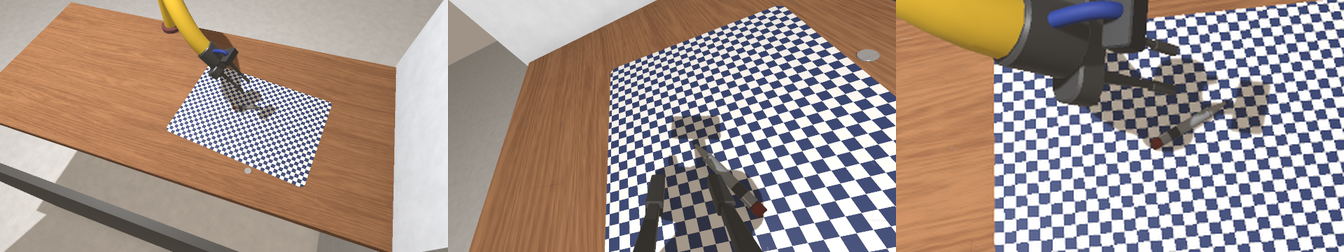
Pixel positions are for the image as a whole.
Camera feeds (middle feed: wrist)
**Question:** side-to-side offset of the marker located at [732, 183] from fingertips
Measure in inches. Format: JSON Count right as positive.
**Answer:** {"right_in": 2}

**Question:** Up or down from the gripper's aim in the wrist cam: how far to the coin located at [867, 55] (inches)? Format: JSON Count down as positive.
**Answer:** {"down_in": -4}

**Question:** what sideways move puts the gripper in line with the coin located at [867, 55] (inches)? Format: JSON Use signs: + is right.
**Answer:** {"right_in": 10}

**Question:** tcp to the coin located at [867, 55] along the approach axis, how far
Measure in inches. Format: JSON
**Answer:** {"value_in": 5}

